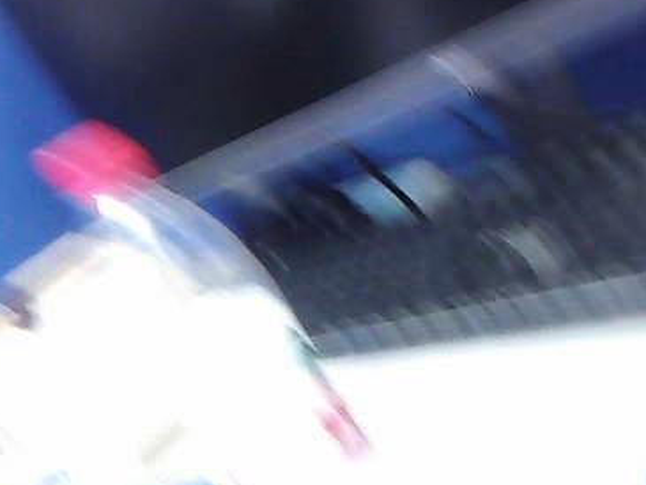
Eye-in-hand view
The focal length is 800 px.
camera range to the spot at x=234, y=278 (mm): 352
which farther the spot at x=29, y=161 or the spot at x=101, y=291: spot at x=29, y=161
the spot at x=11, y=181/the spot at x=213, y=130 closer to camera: spot at x=213, y=130
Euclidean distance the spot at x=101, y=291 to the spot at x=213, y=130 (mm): 144
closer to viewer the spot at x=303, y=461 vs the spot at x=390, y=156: spot at x=303, y=461
